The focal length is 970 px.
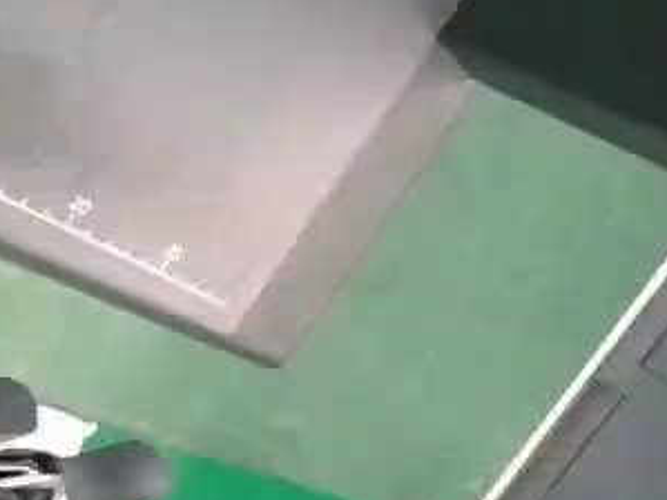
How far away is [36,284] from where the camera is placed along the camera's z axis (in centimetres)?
30.6

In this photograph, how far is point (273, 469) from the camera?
48.8 cm

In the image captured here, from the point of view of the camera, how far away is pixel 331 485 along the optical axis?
543 millimetres

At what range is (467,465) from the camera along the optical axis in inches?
26.37

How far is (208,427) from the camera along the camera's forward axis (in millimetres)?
425

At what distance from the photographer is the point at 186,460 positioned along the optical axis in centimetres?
42.5

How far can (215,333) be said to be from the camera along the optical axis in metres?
0.393
